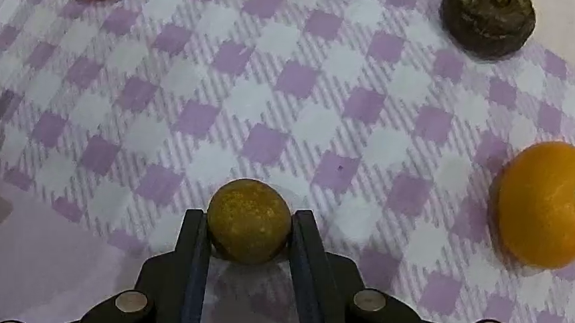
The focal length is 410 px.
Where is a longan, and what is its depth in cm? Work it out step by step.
Position in the image: (248, 221)
Edges: (249, 178), (249, 265)
Span in the image = 265 - 178 = 87 px
True span ≈ 2.4 cm
Depth = focal length * true span / span in the image = 410 * 2.4 / 87 = 11.3 cm
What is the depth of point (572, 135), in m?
0.131
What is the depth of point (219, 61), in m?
0.152
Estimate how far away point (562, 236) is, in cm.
9.3
